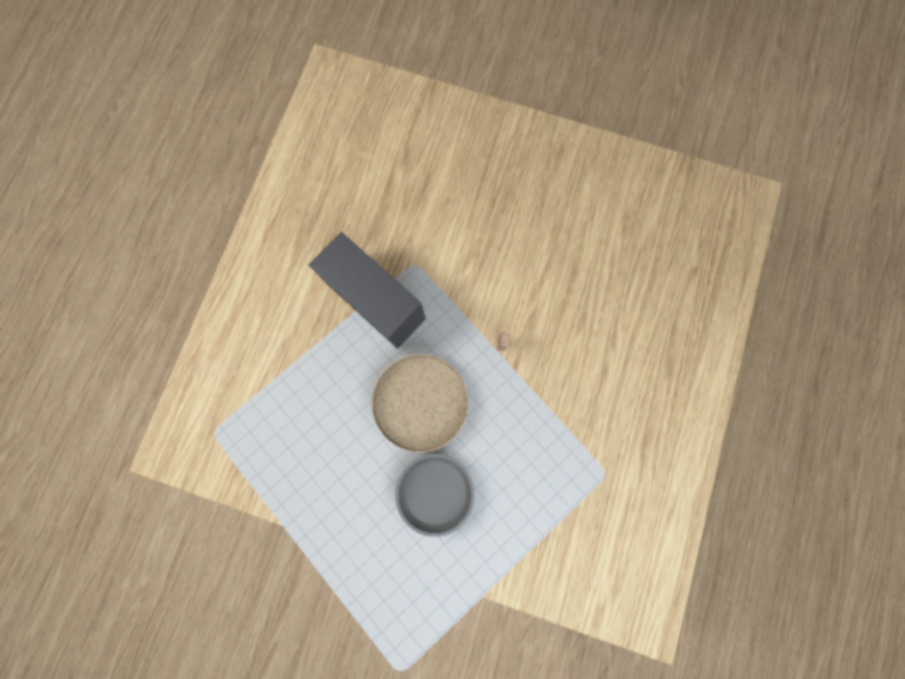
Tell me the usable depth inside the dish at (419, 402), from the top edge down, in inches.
0.7 inches.
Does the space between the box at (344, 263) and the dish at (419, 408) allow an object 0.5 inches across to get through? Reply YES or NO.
YES.
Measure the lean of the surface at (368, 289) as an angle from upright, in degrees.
90 degrees.
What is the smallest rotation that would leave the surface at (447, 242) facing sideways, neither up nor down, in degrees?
90 degrees.
